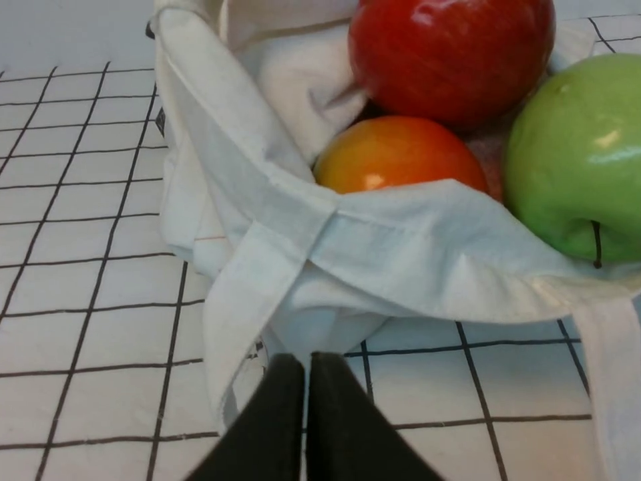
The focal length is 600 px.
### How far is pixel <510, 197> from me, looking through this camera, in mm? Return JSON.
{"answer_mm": 238}

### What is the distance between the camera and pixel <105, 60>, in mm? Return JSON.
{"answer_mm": 528}

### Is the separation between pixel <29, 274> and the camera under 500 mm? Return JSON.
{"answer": true}

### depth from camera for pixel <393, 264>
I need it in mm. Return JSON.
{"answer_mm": 202}

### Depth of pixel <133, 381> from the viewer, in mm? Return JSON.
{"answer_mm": 277}

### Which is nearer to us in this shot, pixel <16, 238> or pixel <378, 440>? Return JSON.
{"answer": "pixel <378, 440>"}

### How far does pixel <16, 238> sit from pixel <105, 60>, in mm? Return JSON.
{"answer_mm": 234}

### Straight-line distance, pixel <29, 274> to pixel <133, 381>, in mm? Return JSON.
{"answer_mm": 105}

